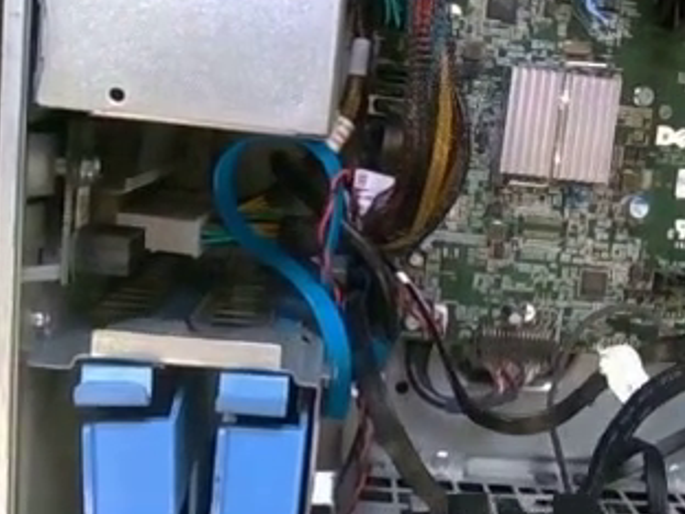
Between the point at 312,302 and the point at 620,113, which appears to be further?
the point at 620,113

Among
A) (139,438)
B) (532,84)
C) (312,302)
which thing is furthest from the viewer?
(532,84)

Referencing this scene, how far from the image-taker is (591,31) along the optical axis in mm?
327

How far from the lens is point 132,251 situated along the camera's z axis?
0.739ft

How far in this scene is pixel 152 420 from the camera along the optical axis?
0.699 ft

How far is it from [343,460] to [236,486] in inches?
3.04

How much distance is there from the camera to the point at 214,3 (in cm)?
18.7

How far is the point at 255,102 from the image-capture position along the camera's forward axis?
0.19 m

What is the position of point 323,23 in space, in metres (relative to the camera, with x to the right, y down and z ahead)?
(-0.004, -0.050, 0.188)

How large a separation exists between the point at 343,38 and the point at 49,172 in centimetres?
7.5

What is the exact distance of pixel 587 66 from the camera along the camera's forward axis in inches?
12.86

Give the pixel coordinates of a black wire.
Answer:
(635, 425)

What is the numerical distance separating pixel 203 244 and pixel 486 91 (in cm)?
13.1

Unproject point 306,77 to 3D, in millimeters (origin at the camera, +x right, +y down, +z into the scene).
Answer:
(-7, -39, 190)

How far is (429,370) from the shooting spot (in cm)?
35.6

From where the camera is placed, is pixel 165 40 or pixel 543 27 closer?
pixel 165 40

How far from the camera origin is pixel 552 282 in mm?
345

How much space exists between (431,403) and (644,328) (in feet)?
0.31
